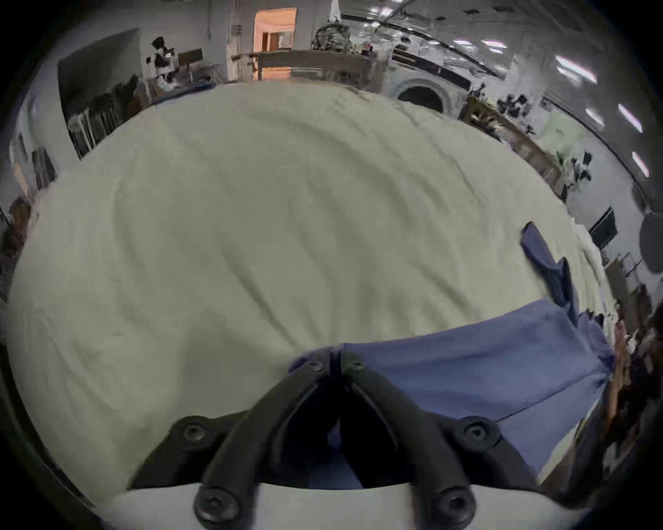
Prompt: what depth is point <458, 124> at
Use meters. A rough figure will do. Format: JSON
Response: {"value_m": 0.53}

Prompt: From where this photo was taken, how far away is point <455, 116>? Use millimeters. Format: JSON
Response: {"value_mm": 946}

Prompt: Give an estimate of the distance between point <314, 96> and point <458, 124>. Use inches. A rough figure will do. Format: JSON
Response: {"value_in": 22}

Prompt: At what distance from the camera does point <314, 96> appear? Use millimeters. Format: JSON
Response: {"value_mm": 362}

